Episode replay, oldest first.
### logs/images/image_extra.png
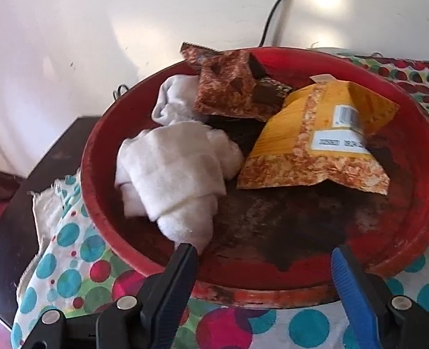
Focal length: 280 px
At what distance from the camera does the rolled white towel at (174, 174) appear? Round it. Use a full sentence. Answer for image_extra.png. Looking through the camera, the rolled white towel at (174, 174) is about 16 centimeters away.
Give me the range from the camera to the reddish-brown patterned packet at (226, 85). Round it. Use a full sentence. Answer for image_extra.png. As far as I can tell, the reddish-brown patterned packet at (226, 85) is 22 centimeters from the camera.
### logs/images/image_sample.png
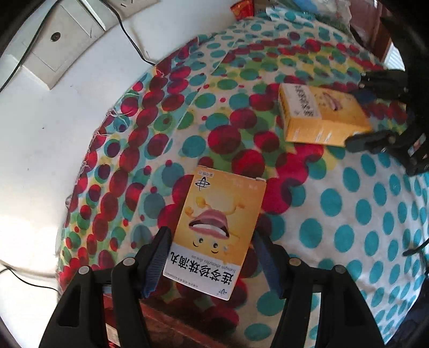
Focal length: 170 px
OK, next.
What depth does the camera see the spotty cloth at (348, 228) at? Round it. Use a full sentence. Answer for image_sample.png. The spotty cloth at (348, 228) appears at a camera distance of 10 centimeters.
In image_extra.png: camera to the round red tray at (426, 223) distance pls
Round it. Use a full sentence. As far as I can tell, the round red tray at (426, 223) is 13 centimeters from the camera.
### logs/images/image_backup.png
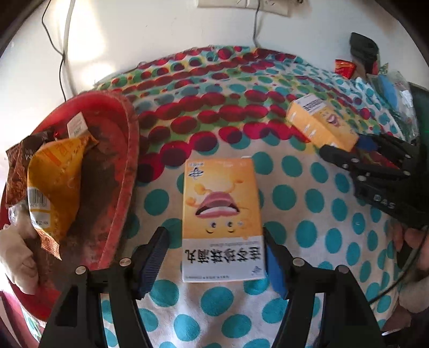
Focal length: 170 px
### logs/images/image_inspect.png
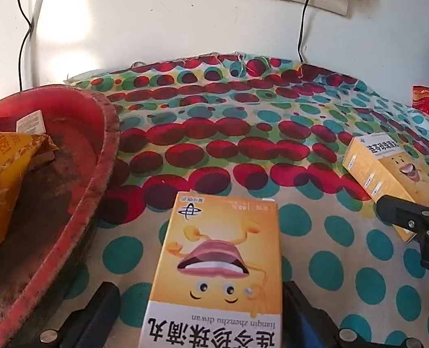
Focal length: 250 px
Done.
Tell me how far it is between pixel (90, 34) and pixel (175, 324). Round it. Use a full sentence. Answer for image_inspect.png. The vector from pixel (90, 34) to pixel (175, 324) has a length of 34 centimeters.
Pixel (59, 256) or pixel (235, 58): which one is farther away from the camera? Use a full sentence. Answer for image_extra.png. Given pixel (59, 256) and pixel (235, 58), the farther one from the lens is pixel (235, 58).
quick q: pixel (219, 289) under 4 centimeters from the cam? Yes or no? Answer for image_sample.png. No
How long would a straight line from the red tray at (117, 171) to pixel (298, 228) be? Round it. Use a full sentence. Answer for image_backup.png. Pixel (298, 228) lies at a distance from the red tray at (117, 171) of about 18 centimeters.
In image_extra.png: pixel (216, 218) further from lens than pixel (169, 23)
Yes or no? No
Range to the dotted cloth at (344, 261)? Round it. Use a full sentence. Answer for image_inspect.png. Looking through the camera, the dotted cloth at (344, 261) is about 13 centimeters away.
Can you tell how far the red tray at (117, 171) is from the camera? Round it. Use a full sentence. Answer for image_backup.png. Measured from the camera, the red tray at (117, 171) is 15 centimeters away.
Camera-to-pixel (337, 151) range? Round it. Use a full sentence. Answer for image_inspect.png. The depth at pixel (337, 151) is 21 centimeters.
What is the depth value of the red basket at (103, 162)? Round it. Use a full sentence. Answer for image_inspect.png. The distance between the lens and the red basket at (103, 162) is 13 centimeters.
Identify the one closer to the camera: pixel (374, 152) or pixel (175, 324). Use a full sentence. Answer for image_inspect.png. Of pixel (175, 324) and pixel (374, 152), the one nearer the lens is pixel (175, 324).
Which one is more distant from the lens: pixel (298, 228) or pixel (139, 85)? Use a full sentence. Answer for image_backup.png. Of the two, pixel (298, 228) and pixel (139, 85), the farther is pixel (139, 85).
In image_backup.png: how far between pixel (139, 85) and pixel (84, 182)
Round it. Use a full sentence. The distance separating pixel (139, 85) and pixel (84, 182) is roughly 18 centimeters.
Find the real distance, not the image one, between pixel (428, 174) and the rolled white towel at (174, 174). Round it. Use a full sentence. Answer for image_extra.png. The Euclidean distance from pixel (428, 174) to the rolled white towel at (174, 174) measures 20 centimeters.
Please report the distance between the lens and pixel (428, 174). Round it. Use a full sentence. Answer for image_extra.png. Seen from the camera, pixel (428, 174) lies at a depth of 18 centimeters.
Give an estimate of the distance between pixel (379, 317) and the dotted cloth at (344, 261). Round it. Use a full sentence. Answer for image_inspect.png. As the crow flies, pixel (379, 317) to the dotted cloth at (344, 261) is 4 centimeters.
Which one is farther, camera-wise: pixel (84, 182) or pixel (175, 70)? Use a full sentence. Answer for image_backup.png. Of the pair pixel (84, 182) and pixel (175, 70), the one farther out is pixel (175, 70).
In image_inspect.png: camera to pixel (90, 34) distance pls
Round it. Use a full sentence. The distance between the lens and pixel (90, 34) is 26 centimeters.
